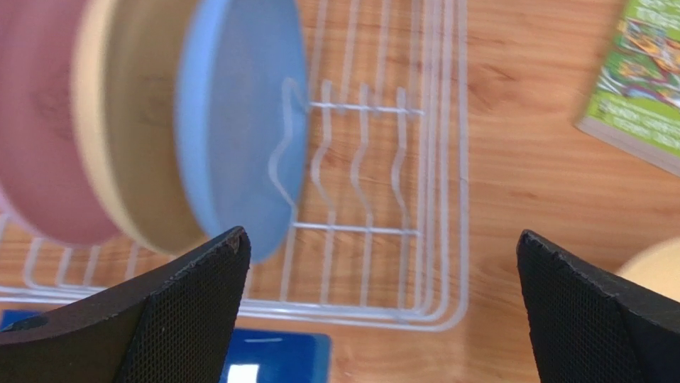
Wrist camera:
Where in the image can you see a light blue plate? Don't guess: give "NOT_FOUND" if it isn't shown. (243, 93)
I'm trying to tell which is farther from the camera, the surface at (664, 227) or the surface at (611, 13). The surface at (611, 13)
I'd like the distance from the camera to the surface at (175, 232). 31.2 cm
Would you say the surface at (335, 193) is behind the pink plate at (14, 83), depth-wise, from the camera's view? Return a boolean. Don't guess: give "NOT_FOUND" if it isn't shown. True
